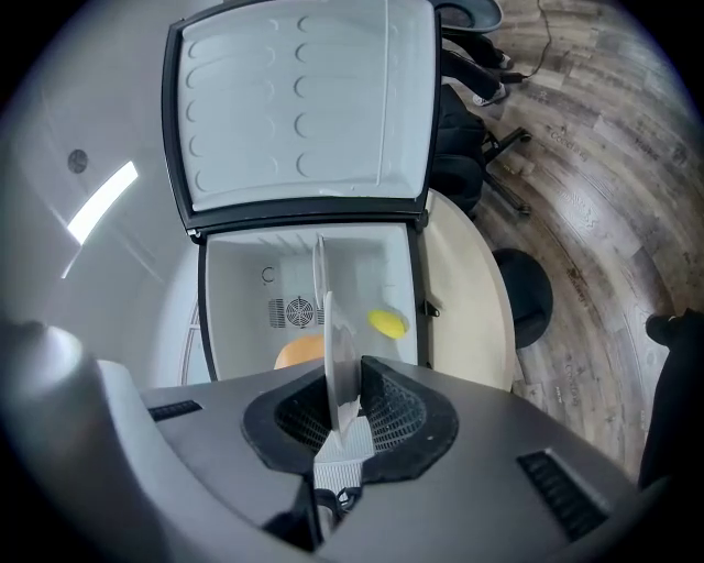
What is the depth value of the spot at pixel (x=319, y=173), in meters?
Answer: It's 0.226 m away.
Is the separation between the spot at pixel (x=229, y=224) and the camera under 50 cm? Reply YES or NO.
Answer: YES.
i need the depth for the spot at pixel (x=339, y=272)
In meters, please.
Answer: Looks like 0.504 m.
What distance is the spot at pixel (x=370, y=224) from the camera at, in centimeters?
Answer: 31.6 cm or so.
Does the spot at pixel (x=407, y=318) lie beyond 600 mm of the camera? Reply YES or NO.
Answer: NO.
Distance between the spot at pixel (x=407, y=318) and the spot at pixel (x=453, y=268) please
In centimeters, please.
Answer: Estimated: 13.7 cm.
